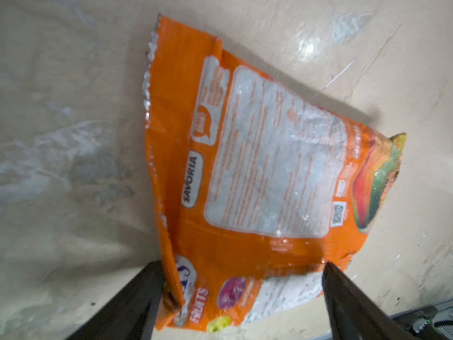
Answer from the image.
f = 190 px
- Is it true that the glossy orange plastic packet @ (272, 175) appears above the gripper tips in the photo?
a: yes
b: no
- a
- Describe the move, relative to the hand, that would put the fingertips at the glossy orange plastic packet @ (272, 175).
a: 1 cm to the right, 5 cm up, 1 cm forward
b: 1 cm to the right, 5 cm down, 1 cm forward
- a
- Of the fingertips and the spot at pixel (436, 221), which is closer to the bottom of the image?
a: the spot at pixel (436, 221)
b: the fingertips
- b
